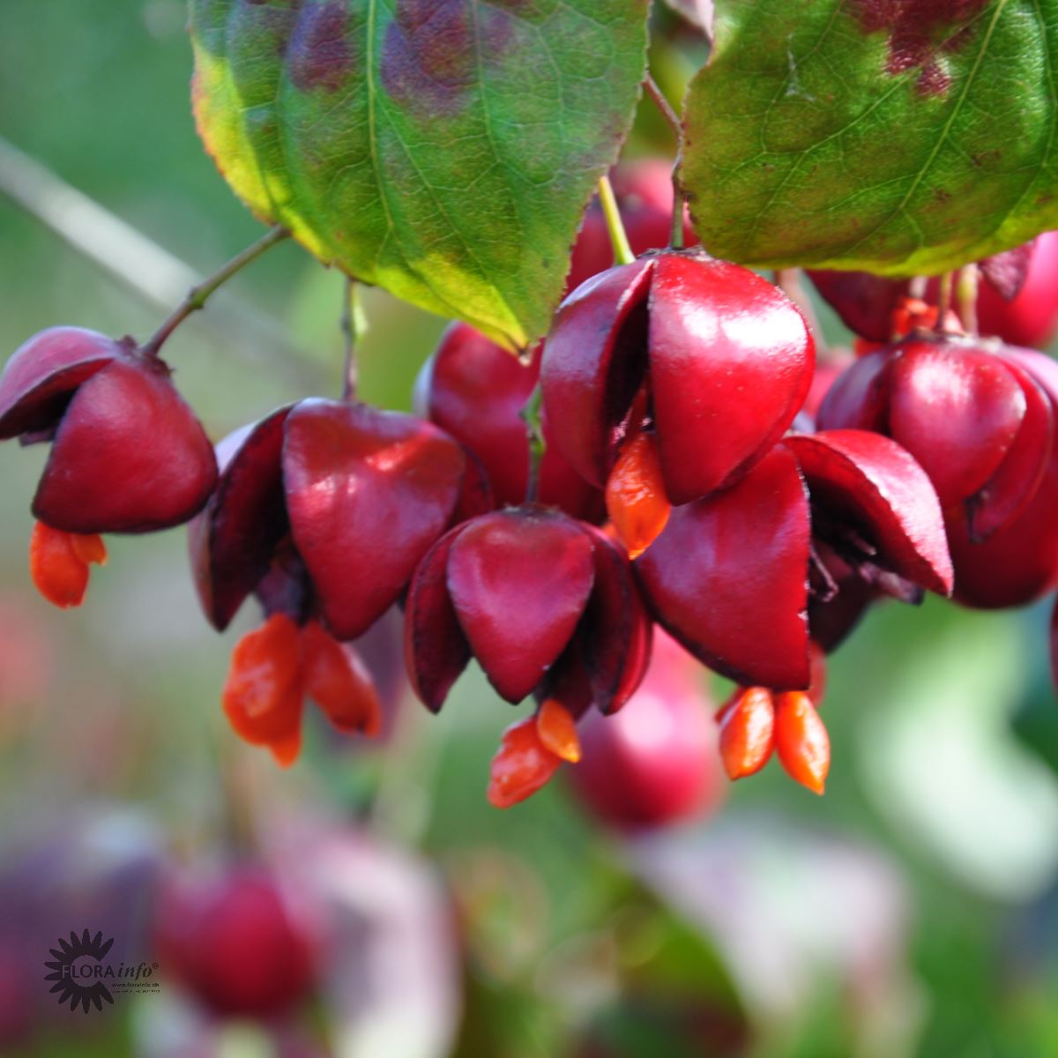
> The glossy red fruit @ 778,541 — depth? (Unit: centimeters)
10.1 centimeters
